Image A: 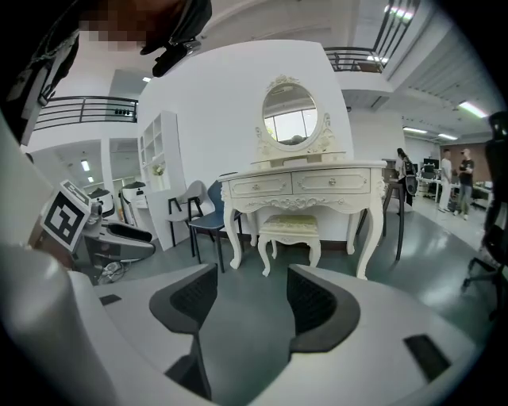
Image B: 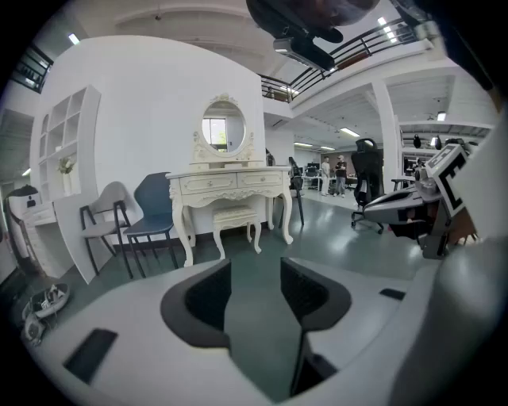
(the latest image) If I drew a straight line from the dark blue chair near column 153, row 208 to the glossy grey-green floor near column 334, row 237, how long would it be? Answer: Somewhere around 172.0 centimetres.
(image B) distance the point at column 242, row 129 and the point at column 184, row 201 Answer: Approximately 87.7 centimetres.
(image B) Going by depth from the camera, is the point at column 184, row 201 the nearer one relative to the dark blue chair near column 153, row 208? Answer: Yes
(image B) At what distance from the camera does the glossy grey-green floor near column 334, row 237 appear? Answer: I'd estimate 107.4 centimetres.
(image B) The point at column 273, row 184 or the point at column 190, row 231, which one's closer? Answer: The point at column 273, row 184 is closer.
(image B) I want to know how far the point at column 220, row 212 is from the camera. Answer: 86.0 centimetres or so.
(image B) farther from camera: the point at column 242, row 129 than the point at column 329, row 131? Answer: No
